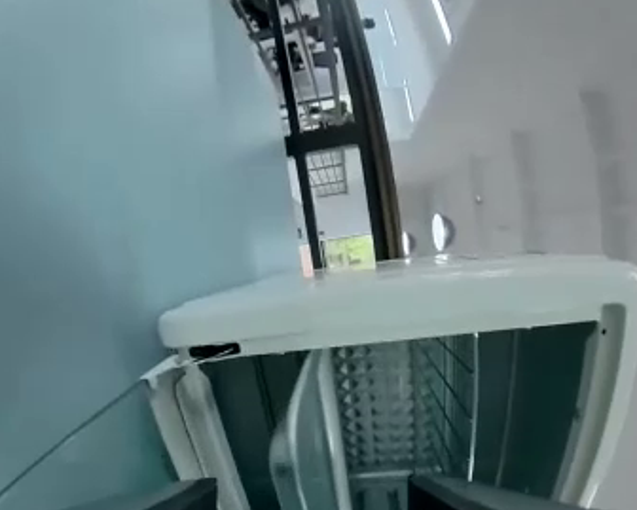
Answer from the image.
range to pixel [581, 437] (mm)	105
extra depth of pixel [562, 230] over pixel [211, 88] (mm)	2716
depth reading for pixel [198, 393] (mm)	130
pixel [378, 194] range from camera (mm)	772
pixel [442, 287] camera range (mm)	115
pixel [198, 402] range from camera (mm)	129
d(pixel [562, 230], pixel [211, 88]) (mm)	4126
